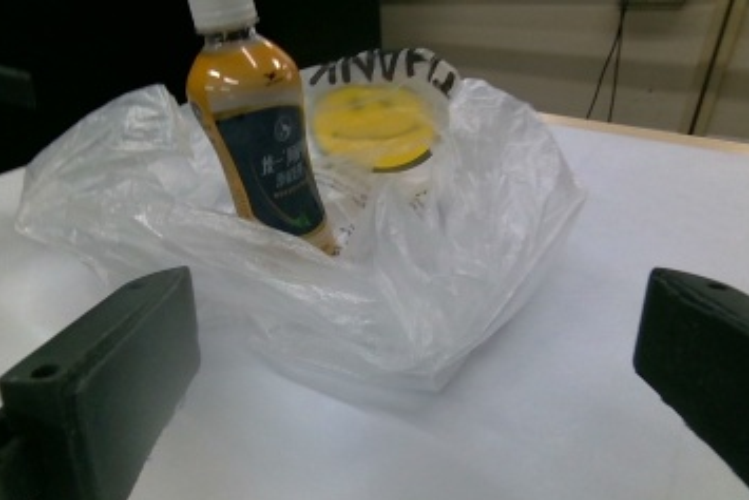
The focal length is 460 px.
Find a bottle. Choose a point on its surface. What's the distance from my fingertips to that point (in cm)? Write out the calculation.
Where the fingertips would meet: pixel (408, 279), depth ≈ 11.2 cm
Bottle: pixel (243, 79), depth ≈ 21.9 cm
Forward = object depth − fingertip depth = 21.9 − 11.2 = 10.7 cm
Right of the fingertips ≈ -7.1 cm
Down from the fingertips ≈ -9.0 cm
Distance = √(forward² + right² + down²) = √(10.7² + (-7.1)² + (-9.0)²) = 15.7 cm
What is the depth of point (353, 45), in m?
1.51
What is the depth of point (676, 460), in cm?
17.3
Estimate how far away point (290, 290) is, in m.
0.22
